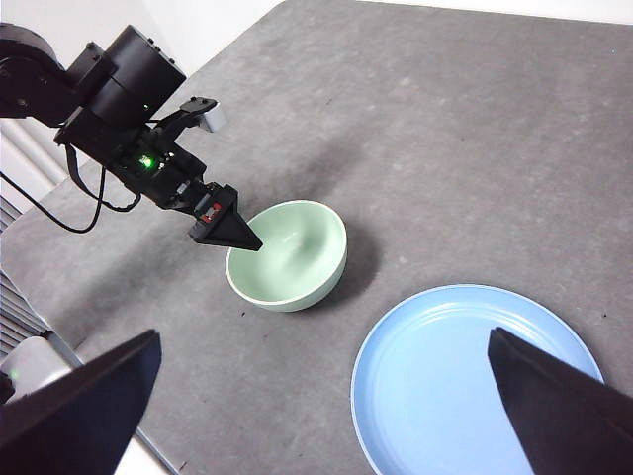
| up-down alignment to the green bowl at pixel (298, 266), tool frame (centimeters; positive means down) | +14 |
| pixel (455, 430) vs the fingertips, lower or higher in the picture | lower |
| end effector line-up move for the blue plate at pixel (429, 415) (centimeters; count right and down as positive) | (+9, +21) |
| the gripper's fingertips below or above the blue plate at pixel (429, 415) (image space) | above |
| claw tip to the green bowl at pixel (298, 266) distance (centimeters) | 39 |
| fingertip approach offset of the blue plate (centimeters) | 20 |
